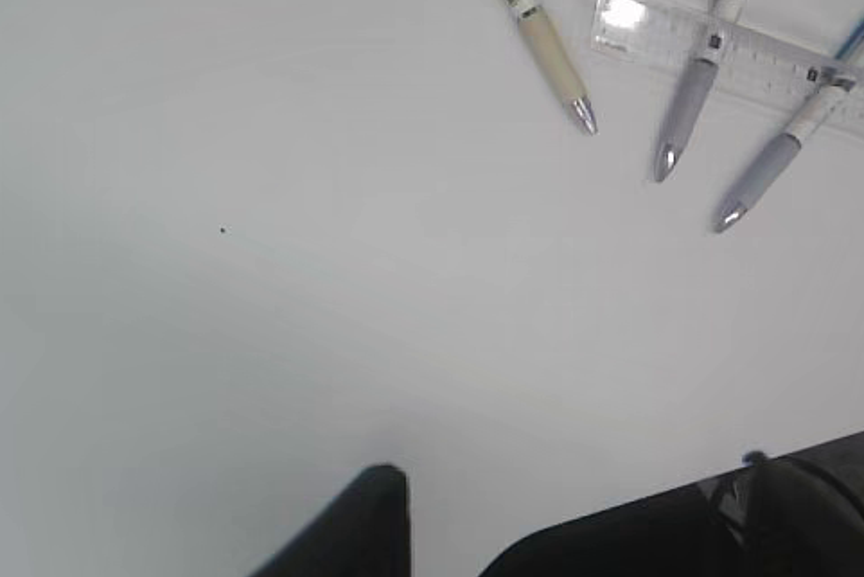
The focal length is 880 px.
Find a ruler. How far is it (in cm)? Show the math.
Position in the image: (640, 27)
Edge pixels: (741, 97), (762, 33)
Apparent size = sqrt((762 - 741)^2 + (97 - 33)^2) = 67 px
Real size: about 3.1 cm
Distance from the camera = focal length * real size / apparent size = 880 * 3.1 / 67 = 40.7 cm
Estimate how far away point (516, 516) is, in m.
0.37
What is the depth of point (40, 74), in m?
0.30
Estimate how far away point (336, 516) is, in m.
0.10
